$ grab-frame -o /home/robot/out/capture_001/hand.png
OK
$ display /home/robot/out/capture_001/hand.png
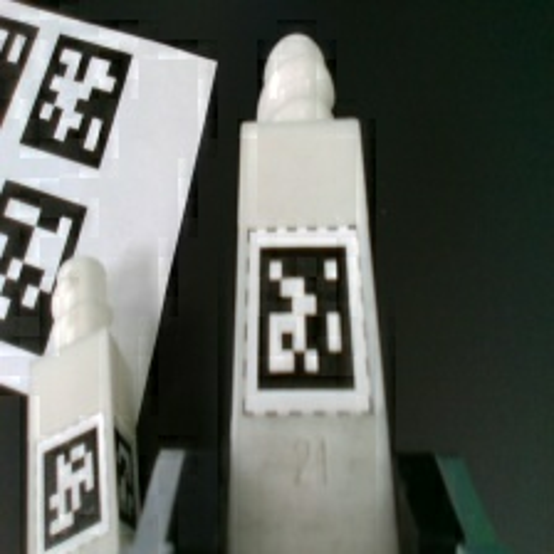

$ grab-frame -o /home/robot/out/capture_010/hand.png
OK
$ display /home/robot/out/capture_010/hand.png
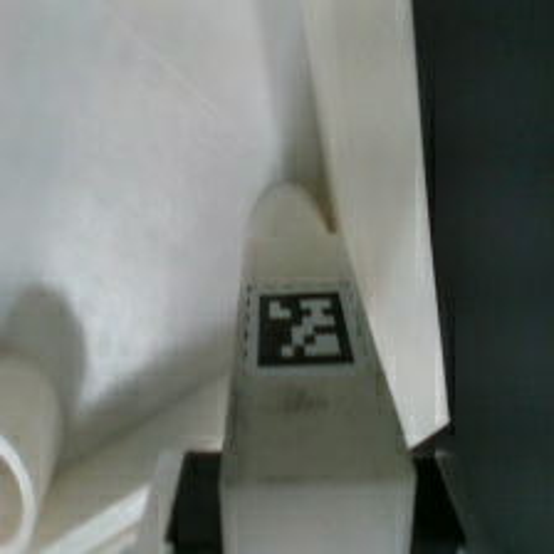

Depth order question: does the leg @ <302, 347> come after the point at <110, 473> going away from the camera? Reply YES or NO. NO
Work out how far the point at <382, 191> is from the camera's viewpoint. 0.122 m
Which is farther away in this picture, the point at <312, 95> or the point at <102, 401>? The point at <102, 401>
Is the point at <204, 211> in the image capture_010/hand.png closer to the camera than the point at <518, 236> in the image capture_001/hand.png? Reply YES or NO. YES
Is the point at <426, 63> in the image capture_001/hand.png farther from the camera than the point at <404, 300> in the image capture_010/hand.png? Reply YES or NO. YES
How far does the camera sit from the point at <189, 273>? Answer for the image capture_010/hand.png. 0.152 m
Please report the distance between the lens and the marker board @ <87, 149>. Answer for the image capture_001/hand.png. 0.211 m
